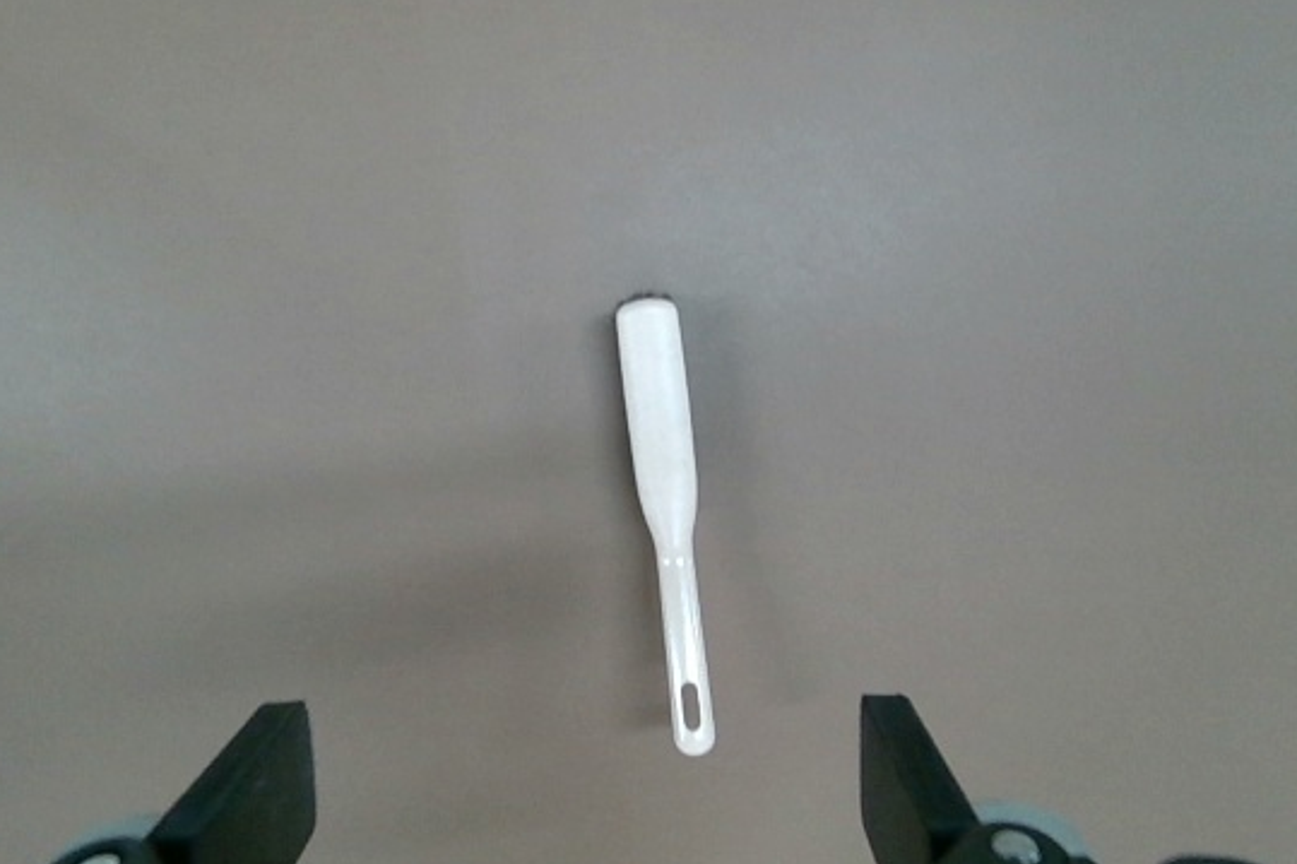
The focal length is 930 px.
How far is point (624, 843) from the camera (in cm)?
63.5
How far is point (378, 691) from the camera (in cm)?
62.7
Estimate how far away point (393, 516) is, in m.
0.621
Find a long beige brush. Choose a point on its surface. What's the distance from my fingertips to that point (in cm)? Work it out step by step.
Where the fingertips would meet: pixel (587, 713), depth: about 16.4 cm
Long beige brush: pixel (662, 494), depth: about 57.8 cm
Ahead = object depth - fingertip depth = 57.8 - 16.4 = 41.4 cm
Right of the fingertips: about 2.0 cm
Down from the fingertips: about 1.5 cm
Straight-line distance = sqrt(ahead^2 + right^2 + down^2) = sqrt(41.4^2 + 2.0^2 + 1.5^2) = 41.5 cm
